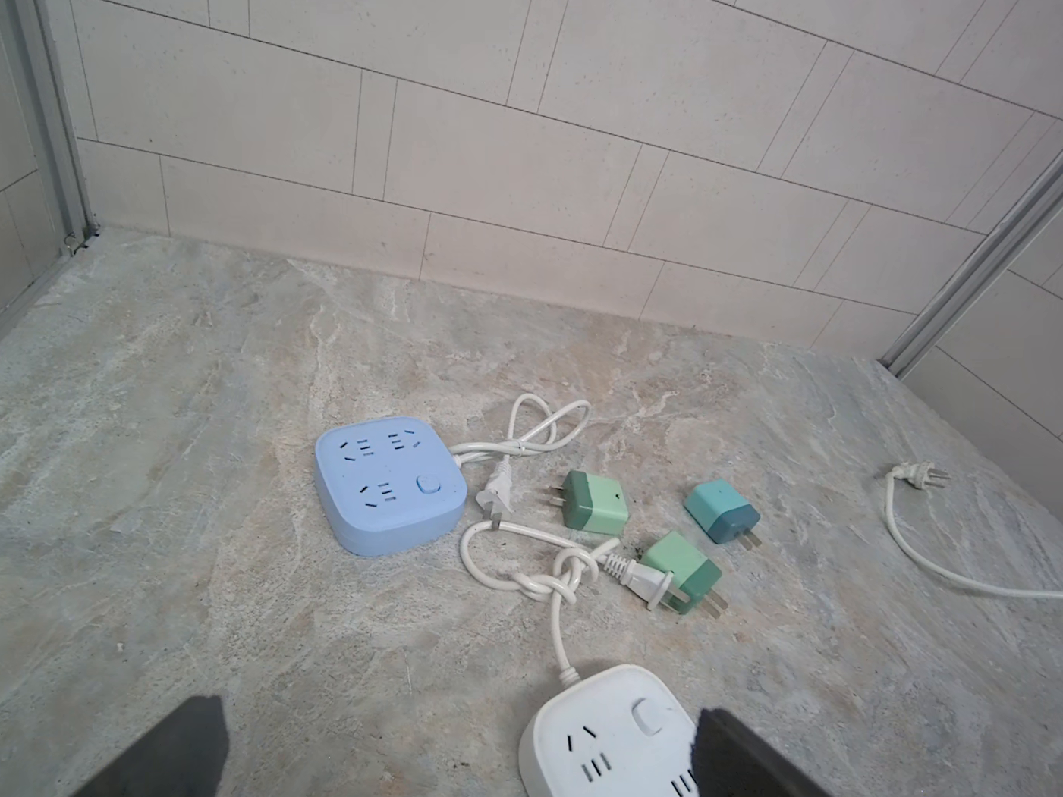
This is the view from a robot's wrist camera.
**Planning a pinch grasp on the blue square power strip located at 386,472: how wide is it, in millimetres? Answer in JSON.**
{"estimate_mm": 100}

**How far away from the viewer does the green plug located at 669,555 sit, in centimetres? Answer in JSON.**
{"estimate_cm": 37.9}

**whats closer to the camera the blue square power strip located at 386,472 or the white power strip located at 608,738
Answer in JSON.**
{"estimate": "white power strip"}

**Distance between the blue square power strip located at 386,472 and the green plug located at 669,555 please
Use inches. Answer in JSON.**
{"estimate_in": 8.6}

